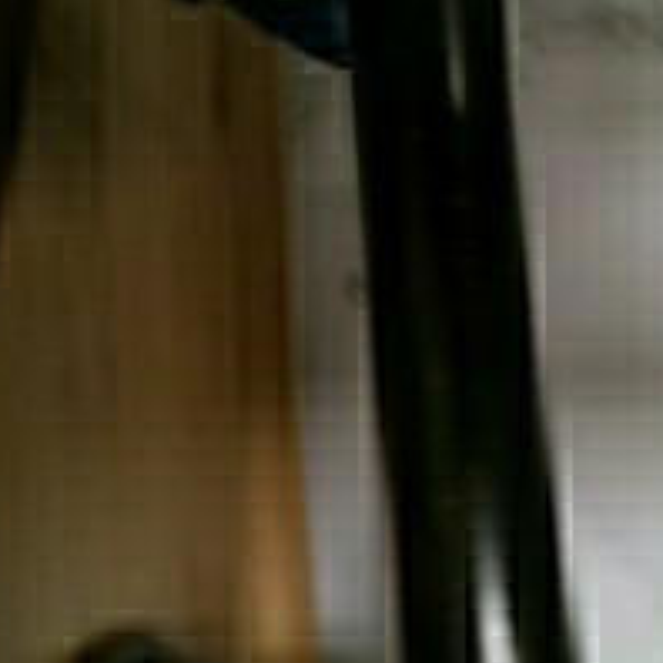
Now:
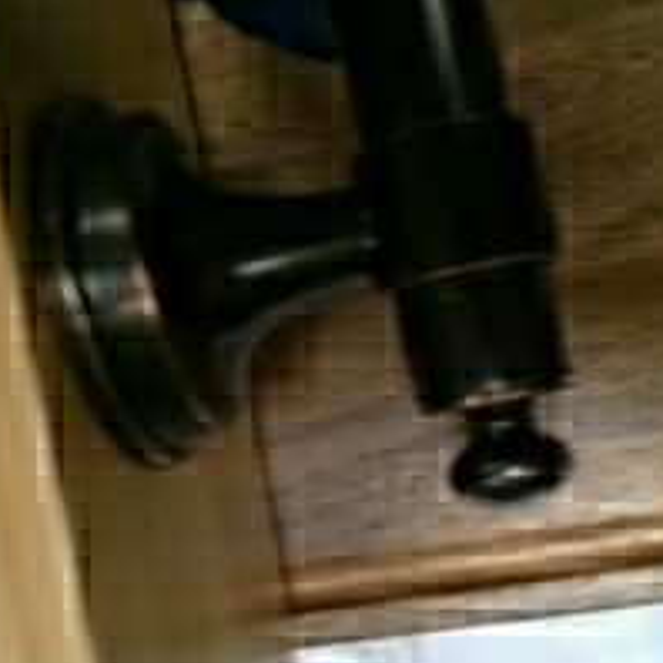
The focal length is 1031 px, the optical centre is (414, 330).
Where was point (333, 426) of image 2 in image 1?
out of view
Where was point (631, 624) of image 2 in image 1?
out of view
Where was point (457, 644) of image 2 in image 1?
out of view
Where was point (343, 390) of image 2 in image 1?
out of view
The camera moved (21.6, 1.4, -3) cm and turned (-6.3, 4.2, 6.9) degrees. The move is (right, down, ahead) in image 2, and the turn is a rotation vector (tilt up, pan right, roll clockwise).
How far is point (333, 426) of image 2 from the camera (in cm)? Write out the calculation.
In image 1: out of view, so can't triangulate
Depth by eye ≈ 20.5 cm
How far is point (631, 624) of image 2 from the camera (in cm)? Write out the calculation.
In image 1: out of view, so can't triangulate
Depth by eye ≈ 20.8 cm
